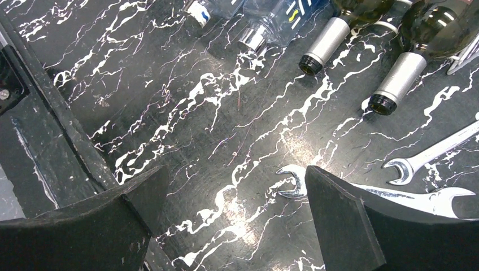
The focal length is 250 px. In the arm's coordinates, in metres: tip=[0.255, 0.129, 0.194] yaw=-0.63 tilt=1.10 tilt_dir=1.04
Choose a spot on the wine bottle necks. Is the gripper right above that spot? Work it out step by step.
Wine bottle necks: pixel (400, 74)
Spot straight below the gripper: (263, 182)
Gap right in the image ~ 0.159 m
Gap up in the image ~ 0.110 m
Image right, in the arm's axes = (cos(yaw), sin(yaw)) = (cos(-0.63), sin(-0.63)) = (0.808, -0.589)
Image up, in the arm's axes = (-sin(yaw), cos(yaw)) = (0.589, 0.808)
Move = gap right * image right + gap up * image up = 0.159 * (0.808, -0.589) + 0.110 * (0.589, 0.808) = (0.193, -0.005) m
Target = tip + move = (0.255, 0.129) + (0.193, -0.005) = (0.448, 0.124) m
Length of the move = sqrt(0.193**2 + (-0.005)**2) = 0.193 m
Lined up (within 0.02 m)? 0.193 >= 0.02, so no
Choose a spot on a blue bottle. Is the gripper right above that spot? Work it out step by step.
Blue bottle: pixel (277, 22)
Spot straight below the gripper: (263, 182)
Gap right in the image ~ 0.030 m
Gap up in the image ~ 0.185 m
Image right, in the arm's axes = (cos(yaw), sin(yaw)) = (cos(-0.63), sin(-0.63)) = (0.808, -0.589)
Image up, in the arm's axes = (-sin(yaw), cos(yaw)) = (0.589, 0.808)
Move = gap right * image right + gap up * image up = 0.030 * (0.808, -0.589) + 0.185 * (0.589, 0.808) = (0.133, 0.132) m
Target = tip + move = (0.255, 0.129) + (0.133, 0.132) = (0.388, 0.261) m
Length of the move = sqrt(0.133**2 + 0.132**2) = 0.187 m
Lined up (within 0.02 m)? 0.187 >= 0.02, so no
